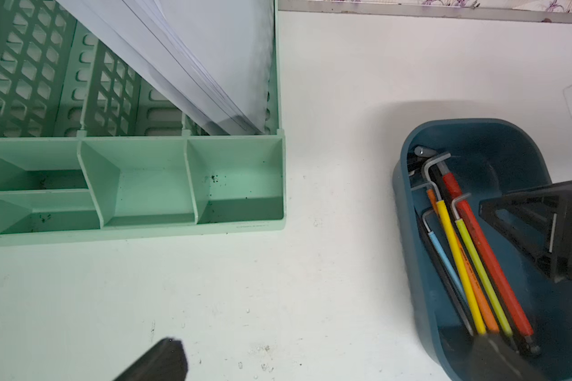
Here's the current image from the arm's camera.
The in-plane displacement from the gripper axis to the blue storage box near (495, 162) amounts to 21.0 centimeters to the right and 6.8 centimeters down.
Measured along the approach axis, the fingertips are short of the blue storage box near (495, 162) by 28.8 centimeters.
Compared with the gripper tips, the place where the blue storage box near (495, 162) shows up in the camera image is higher.
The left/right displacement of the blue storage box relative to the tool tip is 21.0 centimeters to the right.
